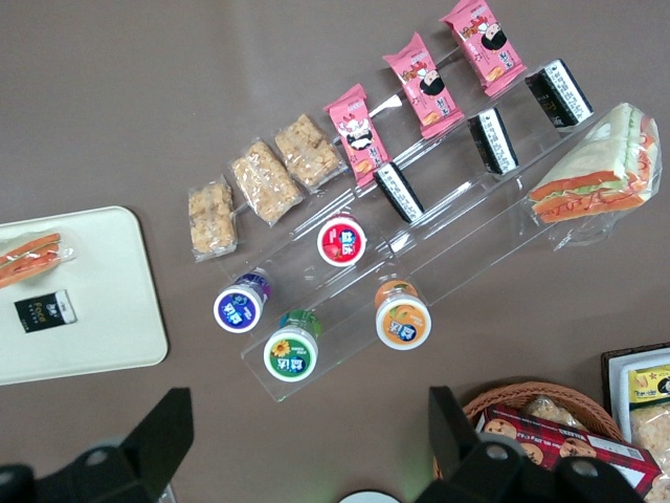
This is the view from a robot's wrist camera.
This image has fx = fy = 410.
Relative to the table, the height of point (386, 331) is 23cm.
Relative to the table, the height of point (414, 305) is 23cm.
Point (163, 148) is 0cm above the table.
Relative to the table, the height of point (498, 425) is 9cm.
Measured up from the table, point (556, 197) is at 19cm.
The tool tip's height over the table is 48cm.
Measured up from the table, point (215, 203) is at 4cm.
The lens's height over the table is 62cm.
